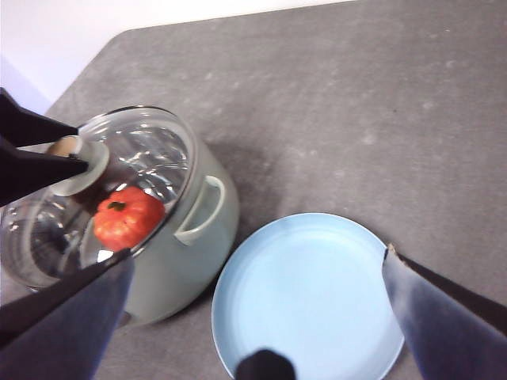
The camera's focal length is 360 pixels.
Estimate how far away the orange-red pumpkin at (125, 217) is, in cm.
39.2
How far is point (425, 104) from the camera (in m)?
0.47
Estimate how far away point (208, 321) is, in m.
0.41
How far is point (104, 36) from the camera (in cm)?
101.2
